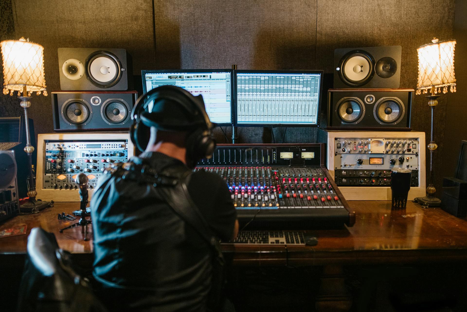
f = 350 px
What's the length of the vector from the computer monitor near x=198, y=86 to the black studio monitor near x=369, y=109? Roughly 1.06 m in a straight line.
Can you tell me which is farther away, the computer keyboard near x=270, y=237 or the table lamp near x=435, y=82? The table lamp is further.
Say whether the black studio monitor near x=369, y=109 is located less than 0.9 m from the camera that shot this. Nope
Looking at this photo, what's the depth of the computer monitor near x=198, y=86? Roughly 2.14 m.
